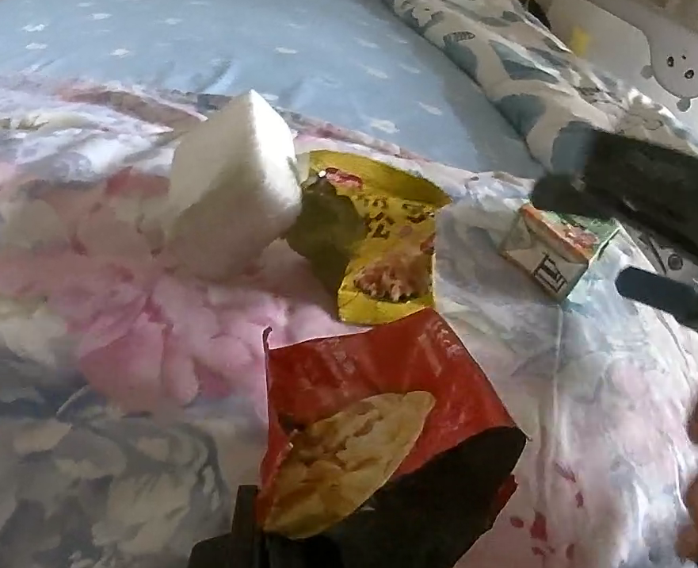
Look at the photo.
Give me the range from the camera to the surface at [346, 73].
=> Approximately 736 millimetres.
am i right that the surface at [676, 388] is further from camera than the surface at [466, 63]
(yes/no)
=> No.
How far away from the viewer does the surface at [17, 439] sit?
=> Approximately 114 millimetres.
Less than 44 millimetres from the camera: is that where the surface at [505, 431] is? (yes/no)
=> No.
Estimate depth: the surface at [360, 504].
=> Approximately 86 millimetres.
